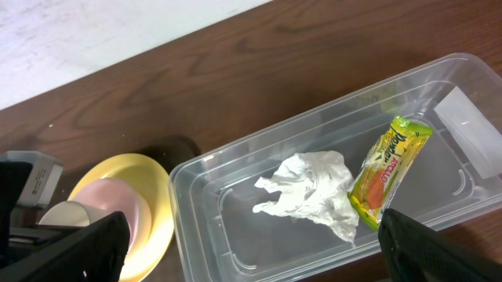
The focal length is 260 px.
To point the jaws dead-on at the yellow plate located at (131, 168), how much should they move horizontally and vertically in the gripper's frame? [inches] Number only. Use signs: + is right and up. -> [-7.0, -4.9]
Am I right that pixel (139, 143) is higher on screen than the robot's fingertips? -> yes
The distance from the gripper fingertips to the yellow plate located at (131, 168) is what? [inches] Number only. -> 13.2
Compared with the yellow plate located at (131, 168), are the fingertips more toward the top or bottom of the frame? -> bottom
